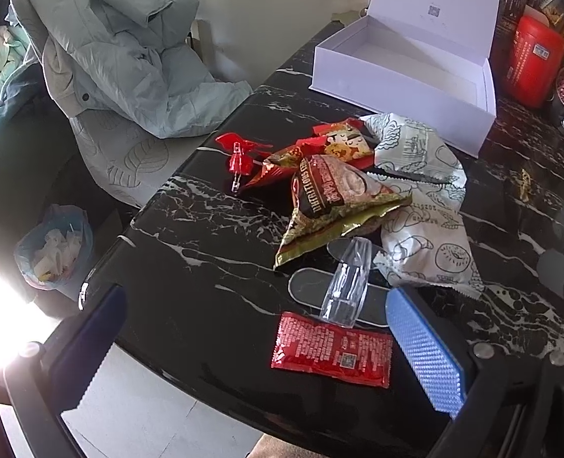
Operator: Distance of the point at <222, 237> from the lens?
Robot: 9.2 inches
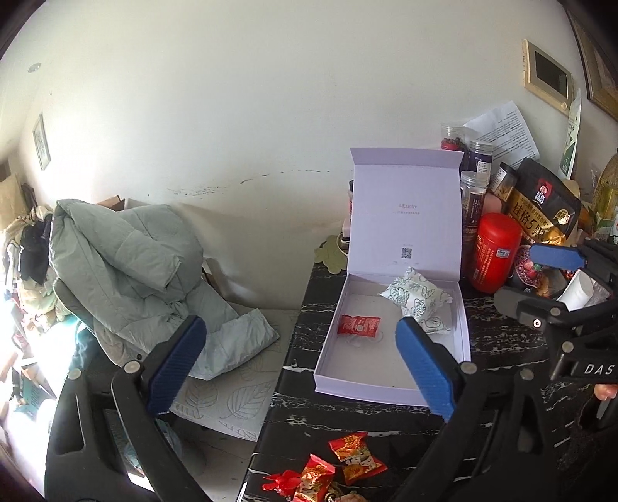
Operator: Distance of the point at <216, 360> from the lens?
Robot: 24.6 inches
